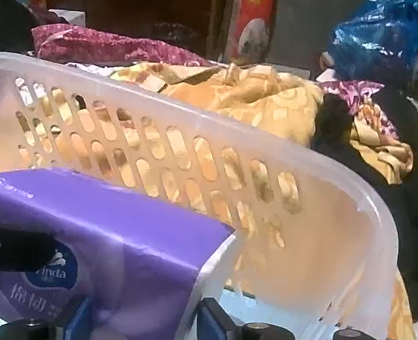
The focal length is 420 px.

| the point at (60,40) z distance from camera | 108.8 cm |
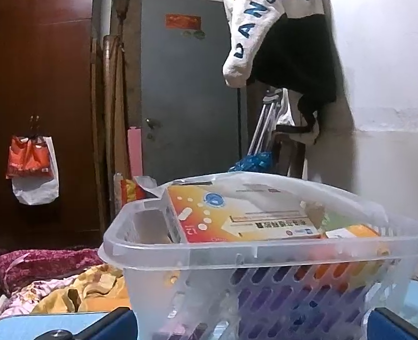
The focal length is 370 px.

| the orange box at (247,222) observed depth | 28.7 cm |
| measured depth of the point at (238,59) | 127.6 cm |
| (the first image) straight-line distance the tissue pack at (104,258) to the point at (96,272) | 0.7 cm |
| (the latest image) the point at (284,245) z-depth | 24.9 cm |
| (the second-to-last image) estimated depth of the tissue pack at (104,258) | 14.0 cm |
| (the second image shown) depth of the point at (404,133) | 101.5 cm |
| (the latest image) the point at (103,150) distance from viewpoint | 251.8 cm |
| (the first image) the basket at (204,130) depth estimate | 22.3 cm |
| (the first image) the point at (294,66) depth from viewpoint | 247.4 cm |
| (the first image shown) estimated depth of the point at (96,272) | 14.2 cm |
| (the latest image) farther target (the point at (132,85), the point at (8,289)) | the point at (132,85) |
